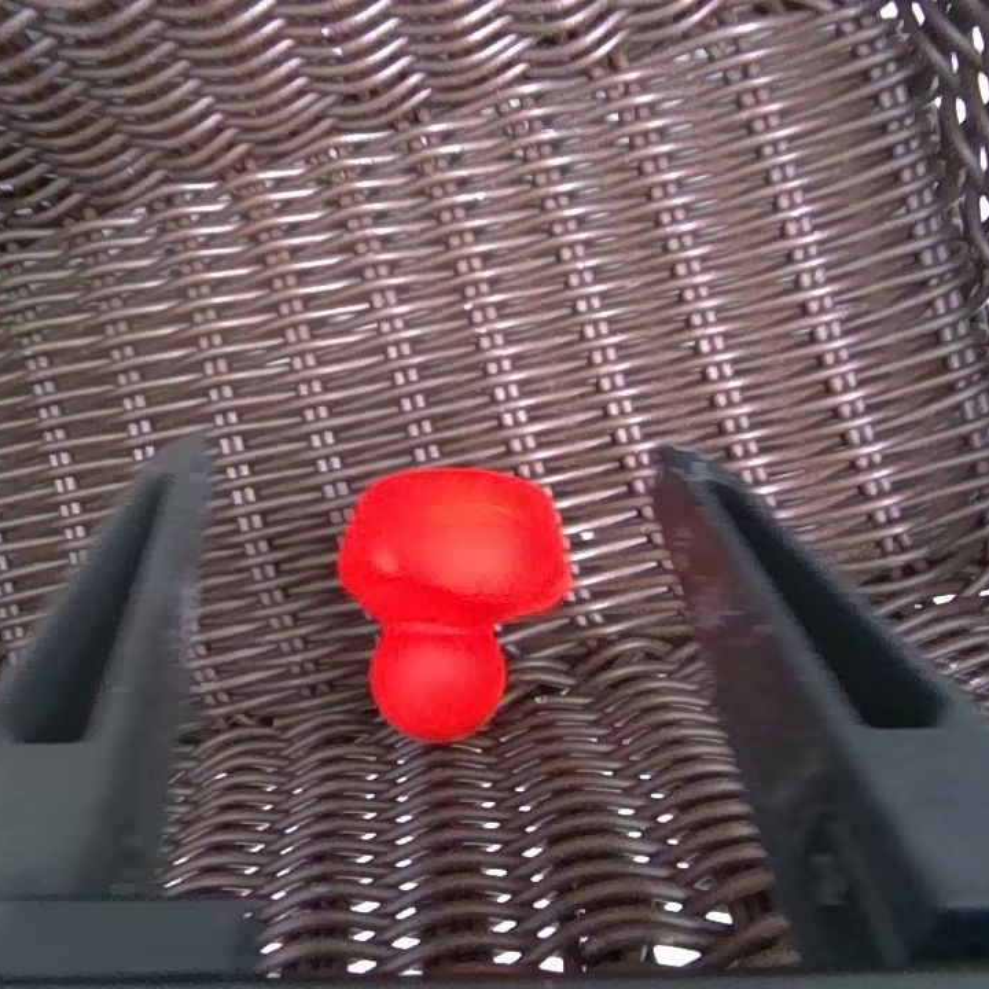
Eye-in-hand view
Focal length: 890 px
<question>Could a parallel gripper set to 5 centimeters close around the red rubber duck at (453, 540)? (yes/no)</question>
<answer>Yes</answer>
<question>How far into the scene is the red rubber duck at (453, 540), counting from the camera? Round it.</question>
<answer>About 17 centimeters</answer>
